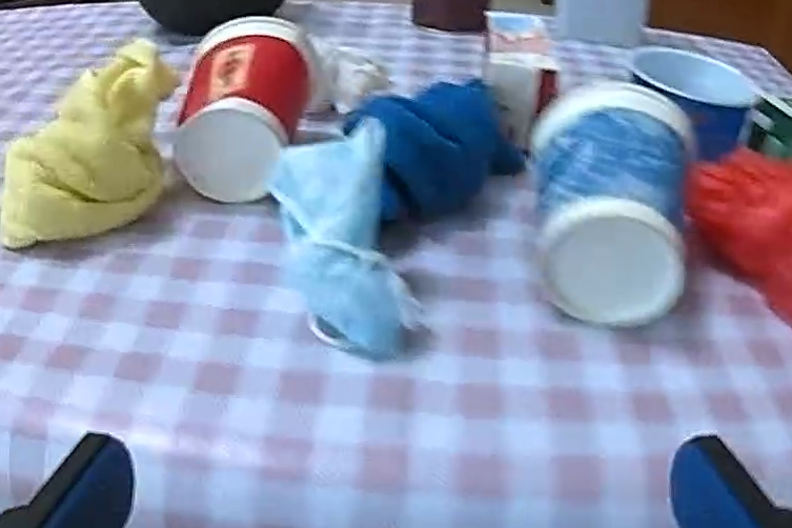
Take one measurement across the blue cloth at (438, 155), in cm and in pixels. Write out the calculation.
Real span ≈ 5.4 cm
Edges: (416, 96), (460, 210)
Span in pixels = √((460 − 416)² + (210 − 96)²) = 122 px
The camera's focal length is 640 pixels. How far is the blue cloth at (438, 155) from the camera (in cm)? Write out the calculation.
Depth = focal length × real span ÷ span in pixels = 640 × 5.4 ÷ 122 = 28.3 cm
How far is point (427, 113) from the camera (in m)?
0.276
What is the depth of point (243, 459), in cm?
18.1
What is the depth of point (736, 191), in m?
0.250
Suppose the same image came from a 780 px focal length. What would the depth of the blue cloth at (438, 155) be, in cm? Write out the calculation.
Depth = focal length × real span ÷ span in pixels = 780 × 5.4 ÷ 122 = 34.5 cm
